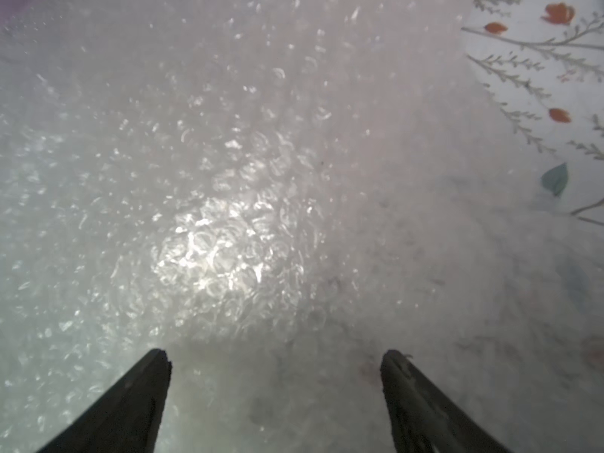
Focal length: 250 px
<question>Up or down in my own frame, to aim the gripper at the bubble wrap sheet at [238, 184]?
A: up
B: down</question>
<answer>A</answer>
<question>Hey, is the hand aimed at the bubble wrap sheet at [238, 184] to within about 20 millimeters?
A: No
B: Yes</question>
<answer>A</answer>
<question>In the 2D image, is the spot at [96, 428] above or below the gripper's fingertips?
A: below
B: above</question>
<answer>A</answer>
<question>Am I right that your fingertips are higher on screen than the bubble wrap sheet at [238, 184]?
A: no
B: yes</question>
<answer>A</answer>
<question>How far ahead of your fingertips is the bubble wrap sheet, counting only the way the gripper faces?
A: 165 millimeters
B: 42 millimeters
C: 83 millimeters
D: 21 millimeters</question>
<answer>C</answer>
